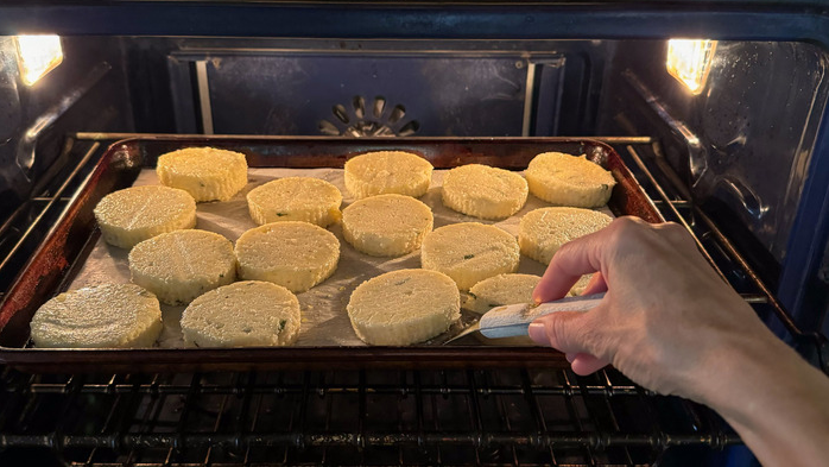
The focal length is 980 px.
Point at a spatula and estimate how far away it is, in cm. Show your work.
Location: (521, 317)
Edge pixels: (442, 342), (603, 295)
Span in pixels = sqrt((603 - 442)**2 + (342 - 295)**2) = 168 px
True span ~ 10.1 cm
Distance = focal length * true span / span in pixels = 980 * 10.1 / 168 = 58.9 cm
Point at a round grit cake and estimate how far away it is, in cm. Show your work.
Location: (99, 319)
Edge pixels: (31, 324), (159, 313)
Span in pixels = sqrt((159 - 31)**2 + (324 - 313)**2) = 128 px
True span ~ 8.9 cm
Distance = focal length * true span / span in pixels = 980 * 8.9 / 128 = 68.1 cm
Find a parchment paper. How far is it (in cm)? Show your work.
Location: (317, 297)
Edge pixels: (80, 269), (607, 212)
Span in pixels = sqrt((607 - 80)**2 + (269 - 212)**2) = 530 px
True span ~ 41.6 cm
Distance = focal length * true span / span in pixels = 980 * 41.6 / 530 = 76.9 cm
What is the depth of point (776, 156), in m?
0.665
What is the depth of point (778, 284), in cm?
66.4
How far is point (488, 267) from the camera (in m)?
0.741
